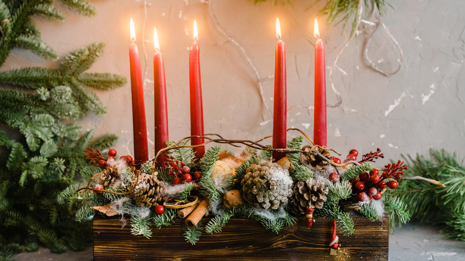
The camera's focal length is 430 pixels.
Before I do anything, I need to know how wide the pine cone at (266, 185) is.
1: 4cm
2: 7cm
2

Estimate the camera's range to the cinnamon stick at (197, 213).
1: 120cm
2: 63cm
2

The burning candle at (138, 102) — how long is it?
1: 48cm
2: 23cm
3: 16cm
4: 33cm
2

